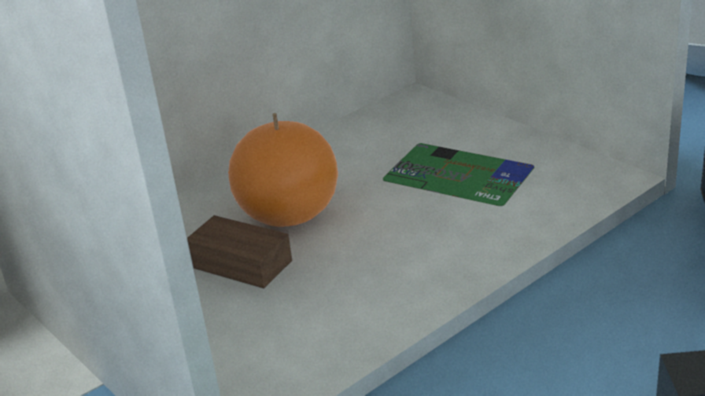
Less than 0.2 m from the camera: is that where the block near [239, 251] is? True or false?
False
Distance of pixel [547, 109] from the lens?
Around 0.682 m
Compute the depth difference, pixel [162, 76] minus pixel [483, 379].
Around 0.121 m
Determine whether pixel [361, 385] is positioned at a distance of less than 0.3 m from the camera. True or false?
False
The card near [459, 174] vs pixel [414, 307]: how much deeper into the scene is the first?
Around 0.114 m
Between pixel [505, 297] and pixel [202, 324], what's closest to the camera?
Pixel [202, 324]
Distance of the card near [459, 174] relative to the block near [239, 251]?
Around 0.165 m
